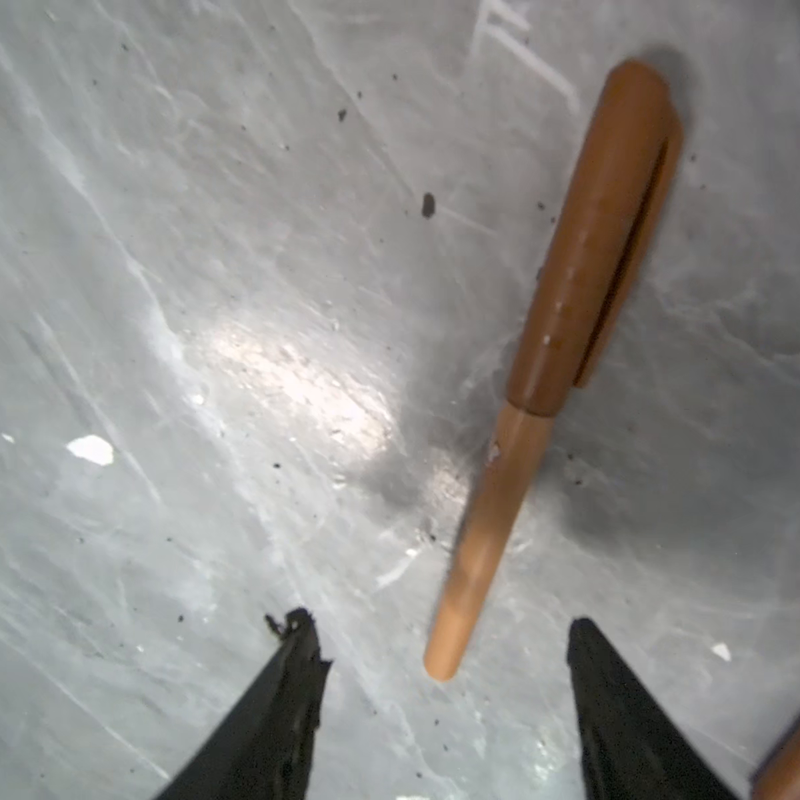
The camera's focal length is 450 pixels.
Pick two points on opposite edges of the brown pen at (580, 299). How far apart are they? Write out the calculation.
Physical size ~ 13.8 cm
Endpoints: (453, 674), (657, 73)
Size in pixels = sqrt((657 - 453)**2 + (674 - 73)**2) = 635 px
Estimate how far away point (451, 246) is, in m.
0.094
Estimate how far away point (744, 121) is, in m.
0.081
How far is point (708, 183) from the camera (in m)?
0.085
